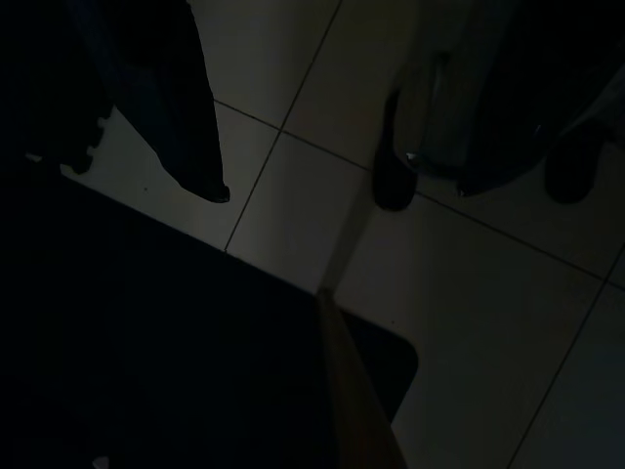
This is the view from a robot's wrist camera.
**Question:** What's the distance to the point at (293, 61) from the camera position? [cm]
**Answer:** approx. 64.2 cm

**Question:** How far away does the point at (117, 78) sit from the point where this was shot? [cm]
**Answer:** approx. 6.9 cm

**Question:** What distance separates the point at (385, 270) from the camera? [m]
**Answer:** approx. 0.645 m

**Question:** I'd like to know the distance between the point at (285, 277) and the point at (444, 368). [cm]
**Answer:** approx. 30.9 cm

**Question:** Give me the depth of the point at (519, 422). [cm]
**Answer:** approx. 64.3 cm

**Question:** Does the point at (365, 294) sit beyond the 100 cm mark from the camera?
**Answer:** no

